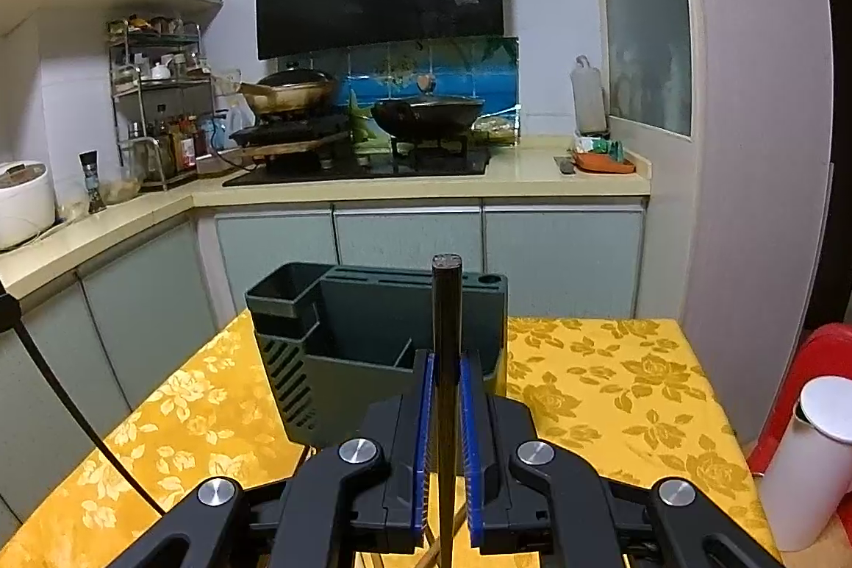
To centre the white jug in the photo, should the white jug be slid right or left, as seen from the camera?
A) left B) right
A
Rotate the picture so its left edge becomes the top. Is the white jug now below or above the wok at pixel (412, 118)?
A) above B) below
B
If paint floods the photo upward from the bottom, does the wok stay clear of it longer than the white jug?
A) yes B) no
A
